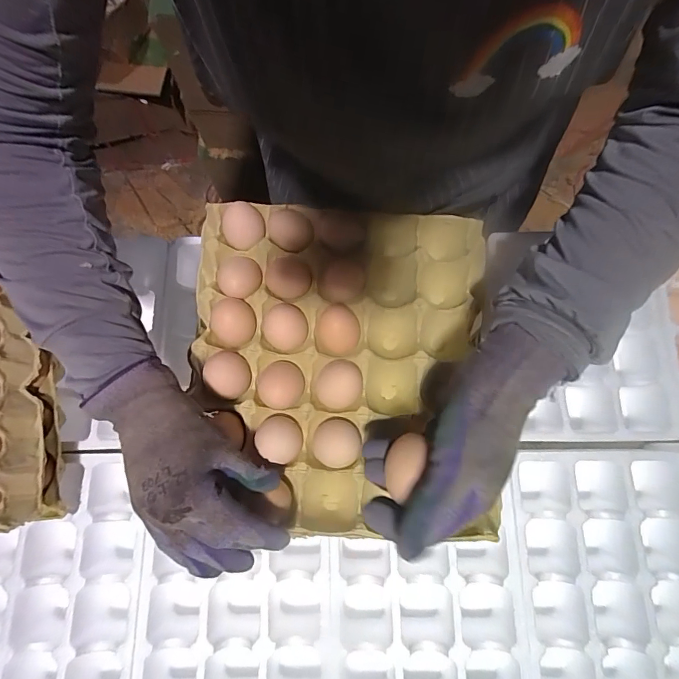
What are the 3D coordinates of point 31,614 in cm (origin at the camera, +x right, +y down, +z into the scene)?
(-32.1, 28.7, 41.6)

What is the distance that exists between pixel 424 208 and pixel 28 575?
0.532m

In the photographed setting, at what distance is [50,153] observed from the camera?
0.273 meters

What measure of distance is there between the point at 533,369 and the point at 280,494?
0.213 meters

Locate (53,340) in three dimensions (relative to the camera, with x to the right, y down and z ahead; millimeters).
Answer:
(-191, 1, 267)

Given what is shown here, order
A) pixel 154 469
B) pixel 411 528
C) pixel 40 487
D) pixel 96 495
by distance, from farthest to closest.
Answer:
pixel 96 495, pixel 40 487, pixel 154 469, pixel 411 528

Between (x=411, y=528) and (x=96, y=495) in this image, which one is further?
(x=96, y=495)

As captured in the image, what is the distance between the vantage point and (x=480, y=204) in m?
0.432

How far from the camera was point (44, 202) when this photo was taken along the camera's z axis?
26.6cm

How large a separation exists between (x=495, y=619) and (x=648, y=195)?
0.422m

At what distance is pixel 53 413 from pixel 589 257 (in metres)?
0.481

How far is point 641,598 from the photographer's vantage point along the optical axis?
0.393 metres

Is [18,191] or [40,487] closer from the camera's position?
[18,191]

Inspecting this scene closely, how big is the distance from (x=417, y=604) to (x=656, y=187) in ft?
1.485

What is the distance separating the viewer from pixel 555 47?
20.0 cm

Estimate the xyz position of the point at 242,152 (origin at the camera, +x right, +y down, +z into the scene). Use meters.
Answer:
(-0.231, -0.442, 0.945)

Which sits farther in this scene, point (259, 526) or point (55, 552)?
point (55, 552)

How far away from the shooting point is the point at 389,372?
389 mm

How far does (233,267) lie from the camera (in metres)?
0.372

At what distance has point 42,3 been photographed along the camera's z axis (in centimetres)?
20.7

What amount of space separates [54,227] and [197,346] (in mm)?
136

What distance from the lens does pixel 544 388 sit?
240 mm

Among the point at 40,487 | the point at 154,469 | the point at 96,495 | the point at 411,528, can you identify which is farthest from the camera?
the point at 96,495
